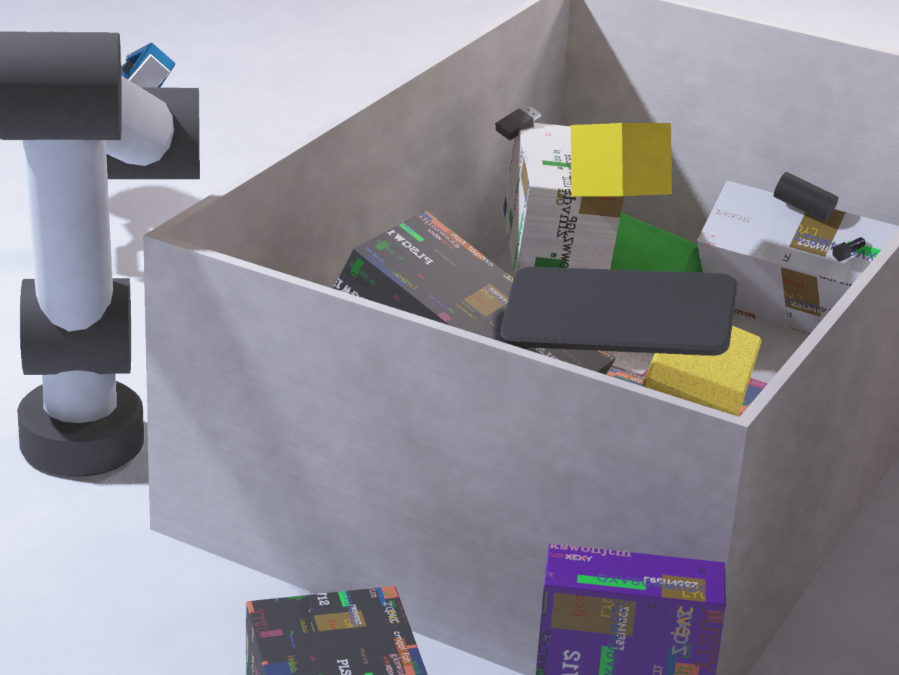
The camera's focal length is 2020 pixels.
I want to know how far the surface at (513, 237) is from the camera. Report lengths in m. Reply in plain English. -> The z-distance from the camera to the surface at (513, 237) is 1.55m.
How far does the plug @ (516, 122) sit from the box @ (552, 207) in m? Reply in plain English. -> In the real scene, the box @ (552, 207) and the plug @ (516, 122) are separated by 0.11m, point to point.
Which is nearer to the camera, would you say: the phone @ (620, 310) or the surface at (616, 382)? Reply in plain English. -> Comparing the phone @ (620, 310) with the surface at (616, 382), the nearer to the camera is the surface at (616, 382).
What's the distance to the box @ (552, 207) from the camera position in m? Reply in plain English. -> The estimated depth of the box @ (552, 207) from the camera is 1.49m.
